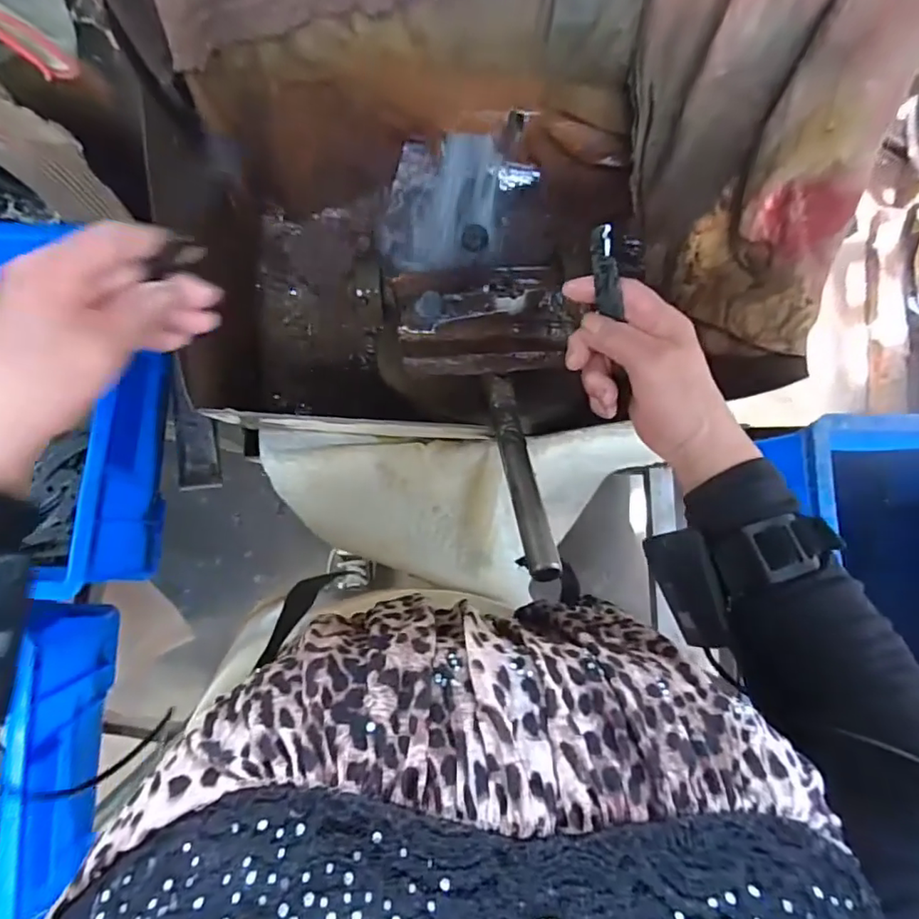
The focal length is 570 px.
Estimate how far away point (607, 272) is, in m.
0.369
